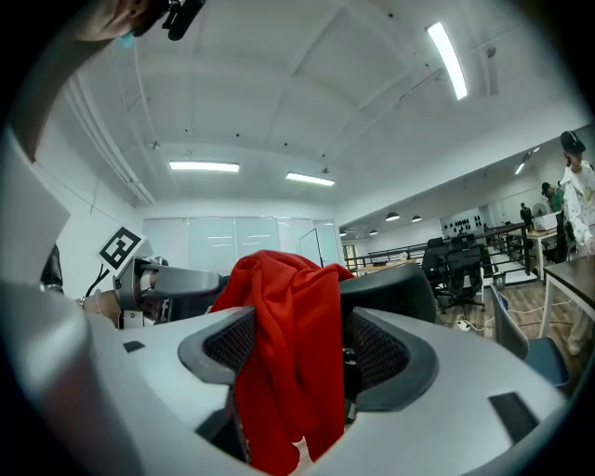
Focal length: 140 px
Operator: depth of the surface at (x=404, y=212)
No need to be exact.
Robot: roughly 565 centimeters
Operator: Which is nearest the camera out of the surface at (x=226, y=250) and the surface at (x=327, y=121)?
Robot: the surface at (x=327, y=121)
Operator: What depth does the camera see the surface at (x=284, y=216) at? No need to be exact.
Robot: roughly 422 centimeters
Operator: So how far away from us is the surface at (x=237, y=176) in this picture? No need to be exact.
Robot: roughly 356 centimeters
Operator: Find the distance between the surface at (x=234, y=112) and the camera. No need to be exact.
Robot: roughly 204 centimeters
